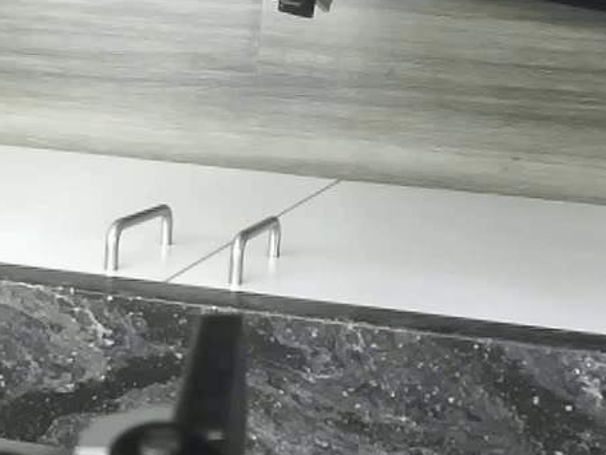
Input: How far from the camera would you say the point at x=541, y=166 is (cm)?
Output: About 128.6 centimetres
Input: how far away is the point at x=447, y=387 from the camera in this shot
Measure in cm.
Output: About 47.4 centimetres
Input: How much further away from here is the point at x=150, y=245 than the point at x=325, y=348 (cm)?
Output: About 11.3 centimetres
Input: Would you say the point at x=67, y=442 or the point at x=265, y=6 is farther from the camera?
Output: The point at x=265, y=6
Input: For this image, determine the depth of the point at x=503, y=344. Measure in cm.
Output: About 46.6 centimetres
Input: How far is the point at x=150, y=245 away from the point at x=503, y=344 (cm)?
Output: About 23.2 centimetres
